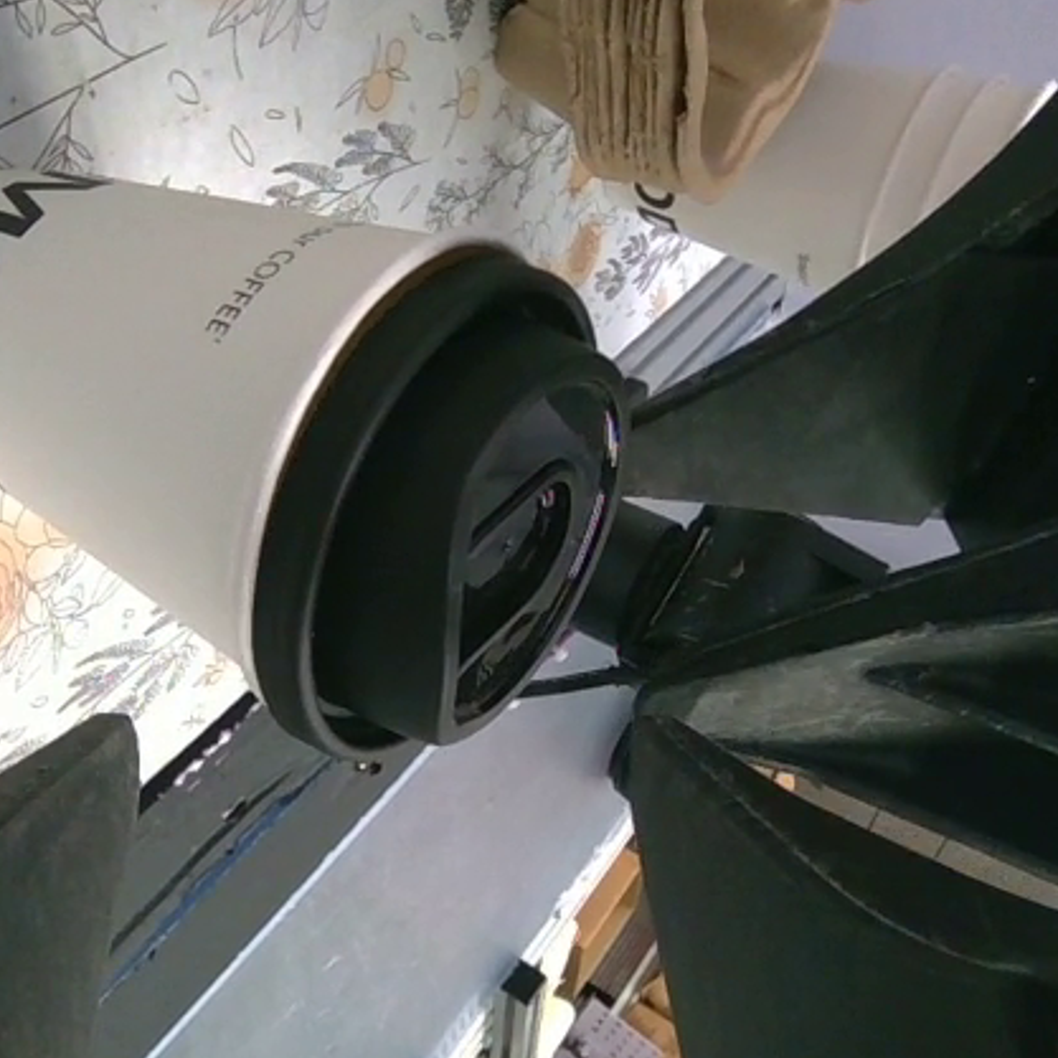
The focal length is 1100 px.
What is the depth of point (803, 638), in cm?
15.5
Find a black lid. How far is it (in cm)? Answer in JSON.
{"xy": [447, 485], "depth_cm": 15.3}
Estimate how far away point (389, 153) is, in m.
0.323
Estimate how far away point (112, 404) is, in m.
0.169
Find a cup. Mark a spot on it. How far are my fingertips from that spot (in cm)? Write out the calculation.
Where the fingertips would meet: pixel (387, 722), depth ≈ 14.9 cm
Cup: pixel (290, 397), depth ≈ 15.0 cm
Forward = object depth - fingertip depth = 15.0 - 14.9 = 0.1 cm
Right of the fingertips ≈ -1.3 cm
Down from the fingertips ≈ -4.5 cm
Total distance = √(forward² + right² + down²) = √(0.1² + (-1.3)² + (-4.5)²) = 4.7 cm
